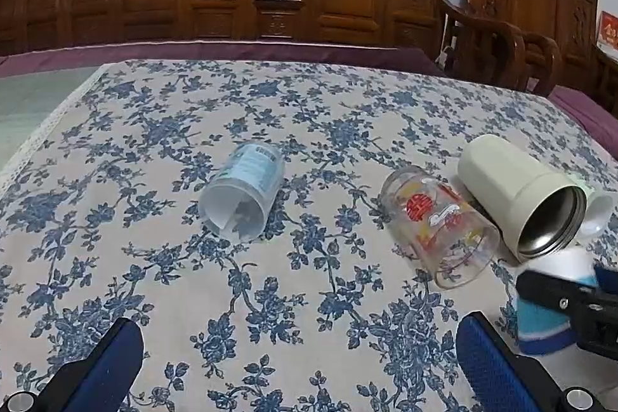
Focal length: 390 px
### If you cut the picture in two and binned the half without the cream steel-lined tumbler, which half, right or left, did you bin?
left

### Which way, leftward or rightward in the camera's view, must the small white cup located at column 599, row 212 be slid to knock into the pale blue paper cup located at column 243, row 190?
leftward

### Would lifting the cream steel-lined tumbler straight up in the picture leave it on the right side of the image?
yes

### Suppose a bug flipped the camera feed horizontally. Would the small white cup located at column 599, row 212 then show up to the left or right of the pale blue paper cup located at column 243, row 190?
left

